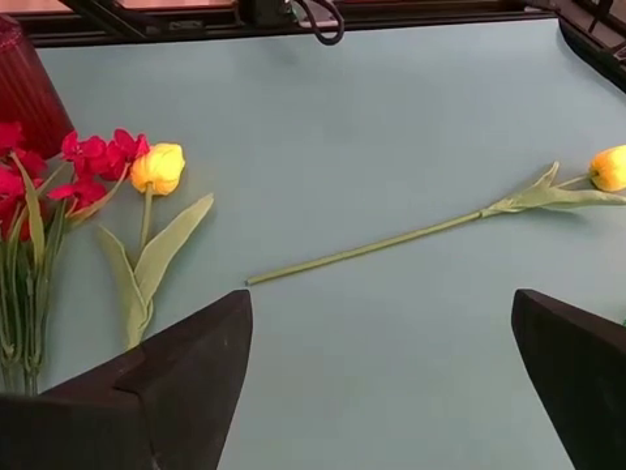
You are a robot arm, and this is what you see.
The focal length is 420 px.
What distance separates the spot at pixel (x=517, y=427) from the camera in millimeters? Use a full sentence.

The depth of the spot at pixel (x=517, y=427) is 212 millimetres.

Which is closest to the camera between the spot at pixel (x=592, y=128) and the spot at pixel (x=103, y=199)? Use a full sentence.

Checking the spot at pixel (x=592, y=128) against the spot at pixel (x=103, y=199), the one with less depth is the spot at pixel (x=103, y=199).

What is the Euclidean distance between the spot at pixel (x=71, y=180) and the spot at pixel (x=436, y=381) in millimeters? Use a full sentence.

The distance of the spot at pixel (x=71, y=180) from the spot at pixel (x=436, y=381) is about 290 millimetres.

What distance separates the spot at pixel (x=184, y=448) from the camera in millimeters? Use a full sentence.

The distance from the camera to the spot at pixel (x=184, y=448) is 73 millimetres.

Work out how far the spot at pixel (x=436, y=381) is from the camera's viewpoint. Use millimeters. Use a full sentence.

As far as I can tell, the spot at pixel (x=436, y=381) is 229 millimetres from the camera.

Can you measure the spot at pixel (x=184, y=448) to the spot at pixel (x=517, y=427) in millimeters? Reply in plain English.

Straight-line distance, the spot at pixel (x=184, y=448) to the spot at pixel (x=517, y=427): 201 millimetres.

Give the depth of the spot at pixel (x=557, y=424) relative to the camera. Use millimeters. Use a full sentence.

Seen from the camera, the spot at pixel (x=557, y=424) lies at a depth of 84 millimetres.

